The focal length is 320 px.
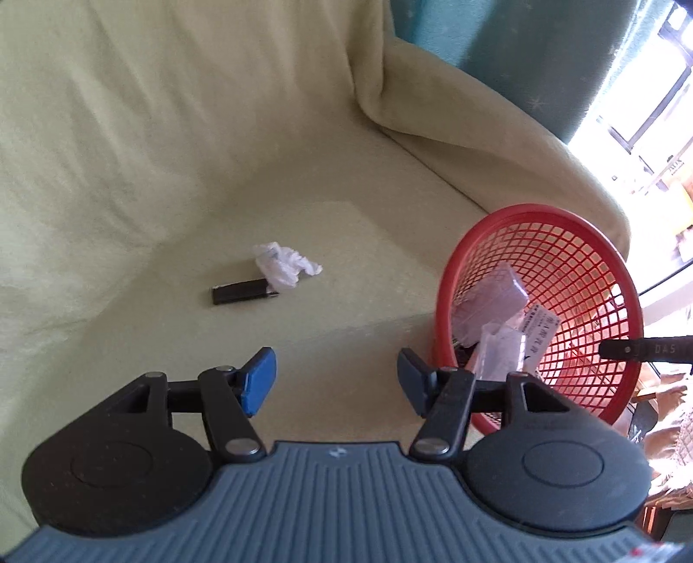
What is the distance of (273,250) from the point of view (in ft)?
1.156

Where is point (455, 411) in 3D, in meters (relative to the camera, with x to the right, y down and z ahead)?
(0.029, 0.032, 0.075)

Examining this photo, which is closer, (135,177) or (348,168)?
(135,177)

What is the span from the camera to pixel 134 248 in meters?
0.340

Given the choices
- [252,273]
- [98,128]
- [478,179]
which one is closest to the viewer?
[98,128]

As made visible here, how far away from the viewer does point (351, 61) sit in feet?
1.462

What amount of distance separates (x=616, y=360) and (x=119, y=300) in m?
0.534

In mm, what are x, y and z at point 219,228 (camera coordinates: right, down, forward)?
(-158, -72, 391)

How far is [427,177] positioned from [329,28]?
0.287 metres

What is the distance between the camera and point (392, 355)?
368 millimetres

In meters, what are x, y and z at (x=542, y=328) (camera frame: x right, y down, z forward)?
(0.209, 0.045, 0.289)

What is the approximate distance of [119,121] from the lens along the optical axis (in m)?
0.222

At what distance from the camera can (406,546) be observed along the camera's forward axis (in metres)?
0.038

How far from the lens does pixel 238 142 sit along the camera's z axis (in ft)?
1.301

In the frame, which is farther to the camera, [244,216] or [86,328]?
[244,216]

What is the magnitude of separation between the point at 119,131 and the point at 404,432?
17.19 inches

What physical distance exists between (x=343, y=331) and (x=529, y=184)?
1.187 feet

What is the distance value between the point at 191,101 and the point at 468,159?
1.363 ft

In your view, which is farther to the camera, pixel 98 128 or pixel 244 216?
pixel 244 216

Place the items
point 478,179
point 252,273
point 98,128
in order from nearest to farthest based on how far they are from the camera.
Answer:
point 98,128, point 252,273, point 478,179

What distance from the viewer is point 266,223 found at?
402mm

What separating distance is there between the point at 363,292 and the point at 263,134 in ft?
0.881

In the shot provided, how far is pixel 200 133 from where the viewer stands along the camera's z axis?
0.332 metres
